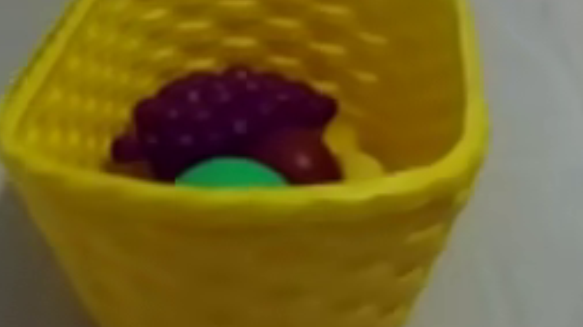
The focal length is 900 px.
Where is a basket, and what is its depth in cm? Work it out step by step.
Position in the image: (247, 284)
Endpoints: (3, 160), (480, 160)
Apparent size = 480 - 3 = 477 px
True size ≈ 17.2 cm
Depth = focal length · true size / apparent size = 900 · 17.2 / 477 = 32.5 cm
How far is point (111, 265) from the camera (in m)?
0.329
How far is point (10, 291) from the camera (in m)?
0.429
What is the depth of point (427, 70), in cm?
42.2
